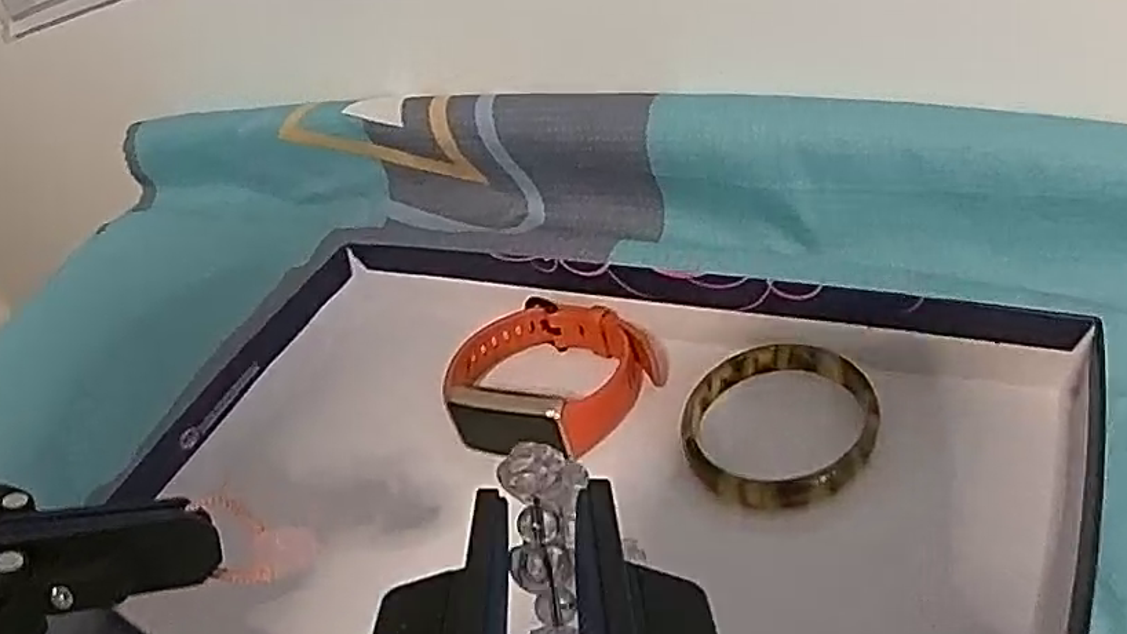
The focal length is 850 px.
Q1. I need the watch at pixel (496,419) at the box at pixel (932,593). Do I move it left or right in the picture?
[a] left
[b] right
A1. b

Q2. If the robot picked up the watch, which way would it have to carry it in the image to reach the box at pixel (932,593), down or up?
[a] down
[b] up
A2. a

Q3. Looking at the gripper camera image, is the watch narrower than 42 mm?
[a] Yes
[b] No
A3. b

